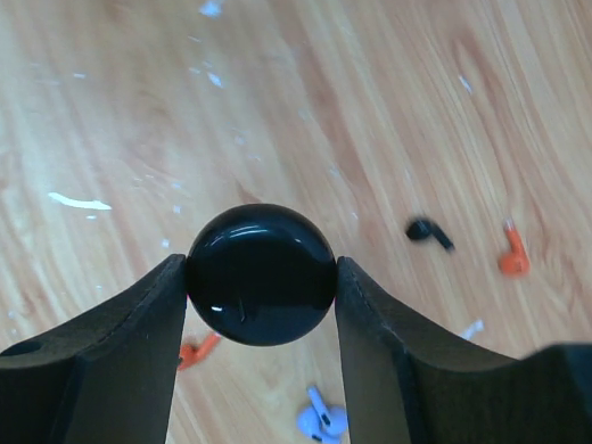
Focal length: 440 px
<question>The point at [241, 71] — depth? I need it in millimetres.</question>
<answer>258 millimetres.</answer>
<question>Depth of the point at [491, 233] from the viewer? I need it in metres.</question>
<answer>0.281 metres.</answer>
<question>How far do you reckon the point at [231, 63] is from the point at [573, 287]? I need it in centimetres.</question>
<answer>25.7 centimetres.</answer>
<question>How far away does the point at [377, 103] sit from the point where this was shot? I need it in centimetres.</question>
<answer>26.8 centimetres.</answer>
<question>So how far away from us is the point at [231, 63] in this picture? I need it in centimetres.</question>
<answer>25.7 centimetres.</answer>
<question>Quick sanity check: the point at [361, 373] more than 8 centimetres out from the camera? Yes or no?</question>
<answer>Yes.</answer>
